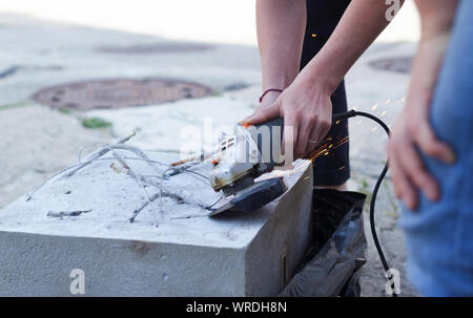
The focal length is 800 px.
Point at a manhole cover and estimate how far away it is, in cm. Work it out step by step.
Pixel: (118, 93)
Edge pixels: (34, 98), (210, 89)
Apparent size = sqrt((210 - 34)**2 + (98 - 89)**2) = 176 px
Physical size ~ 70.2 cm
Depth = focal length * physical size / apparent size = 800 * 70.2 / 176 = 319.1 cm
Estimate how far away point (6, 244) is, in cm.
124.4
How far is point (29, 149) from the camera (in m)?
2.45
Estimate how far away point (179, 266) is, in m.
1.19
